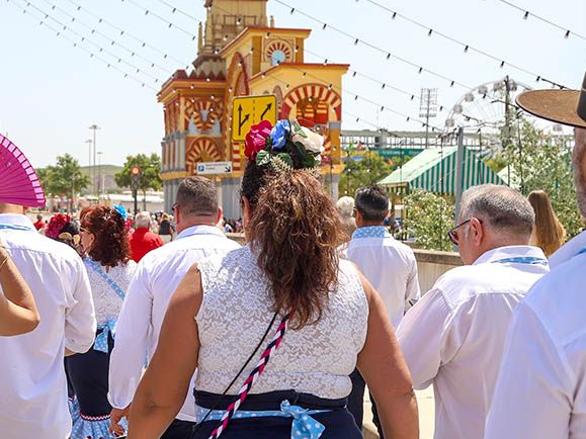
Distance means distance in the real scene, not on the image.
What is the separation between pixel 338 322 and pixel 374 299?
226 millimetres

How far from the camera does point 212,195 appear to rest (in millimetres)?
5104

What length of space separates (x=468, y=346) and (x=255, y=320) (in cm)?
92

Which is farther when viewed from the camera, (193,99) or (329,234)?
(193,99)

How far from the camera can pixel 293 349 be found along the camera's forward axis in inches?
122

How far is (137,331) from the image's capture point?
4.60 metres

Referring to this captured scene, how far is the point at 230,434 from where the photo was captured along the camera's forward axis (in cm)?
304

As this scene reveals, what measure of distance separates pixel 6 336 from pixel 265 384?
4.37ft

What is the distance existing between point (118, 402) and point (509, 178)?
763 inches

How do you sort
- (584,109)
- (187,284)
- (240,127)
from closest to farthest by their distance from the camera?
(584,109) < (187,284) < (240,127)

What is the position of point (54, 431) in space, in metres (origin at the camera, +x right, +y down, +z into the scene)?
(-1.06, 0.94, 4.45)

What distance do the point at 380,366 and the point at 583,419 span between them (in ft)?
4.09

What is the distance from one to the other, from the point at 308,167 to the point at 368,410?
20.0 ft

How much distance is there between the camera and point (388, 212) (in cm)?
677

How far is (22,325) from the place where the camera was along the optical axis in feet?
11.8

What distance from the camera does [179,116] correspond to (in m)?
47.4

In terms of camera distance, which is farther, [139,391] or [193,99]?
[193,99]

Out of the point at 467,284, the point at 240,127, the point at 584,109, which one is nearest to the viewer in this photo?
the point at 584,109

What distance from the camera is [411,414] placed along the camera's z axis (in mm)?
3304

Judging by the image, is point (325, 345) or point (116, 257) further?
point (116, 257)

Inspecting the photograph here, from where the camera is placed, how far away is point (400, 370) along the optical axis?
3.29 metres

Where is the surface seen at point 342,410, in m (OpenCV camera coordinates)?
(0.15, 0.59, 3.21)

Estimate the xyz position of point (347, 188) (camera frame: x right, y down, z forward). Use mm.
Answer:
(3270, -1878, 62275)
